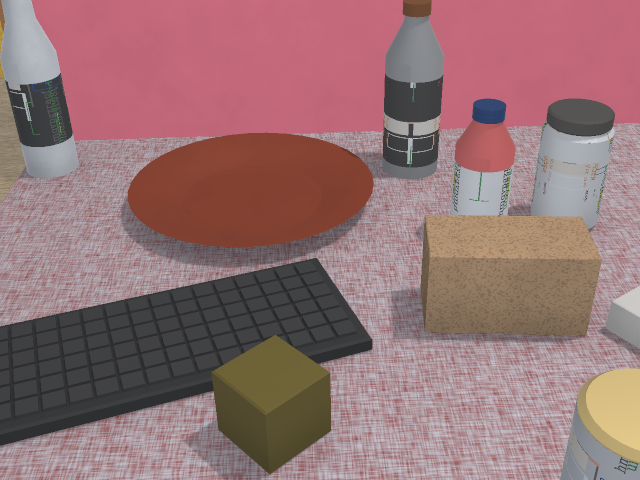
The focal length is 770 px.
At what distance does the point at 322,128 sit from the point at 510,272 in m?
0.532

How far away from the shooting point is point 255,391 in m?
0.508

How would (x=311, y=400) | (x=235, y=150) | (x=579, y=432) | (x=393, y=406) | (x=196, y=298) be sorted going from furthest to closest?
(x=235, y=150)
(x=196, y=298)
(x=393, y=406)
(x=311, y=400)
(x=579, y=432)

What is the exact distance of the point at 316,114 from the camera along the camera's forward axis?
1.078 meters

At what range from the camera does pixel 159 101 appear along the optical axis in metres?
1.060

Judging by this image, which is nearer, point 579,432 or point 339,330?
point 579,432

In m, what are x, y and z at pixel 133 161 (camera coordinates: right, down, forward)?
(-0.227, -0.095, 0.940)

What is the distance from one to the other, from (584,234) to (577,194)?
12.9cm

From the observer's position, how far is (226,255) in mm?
756

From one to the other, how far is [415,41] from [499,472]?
46.9cm

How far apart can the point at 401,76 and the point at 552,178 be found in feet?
0.641

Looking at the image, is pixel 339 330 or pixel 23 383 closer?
pixel 23 383

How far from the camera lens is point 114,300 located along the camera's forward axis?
2.283 ft

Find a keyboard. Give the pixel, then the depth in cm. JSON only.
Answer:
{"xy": [163, 345], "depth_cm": 61.9}

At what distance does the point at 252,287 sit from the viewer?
68.0cm

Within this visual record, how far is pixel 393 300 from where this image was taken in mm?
688

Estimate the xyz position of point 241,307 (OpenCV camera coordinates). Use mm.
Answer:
(-66, 57, 655)

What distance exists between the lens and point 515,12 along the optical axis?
1013mm
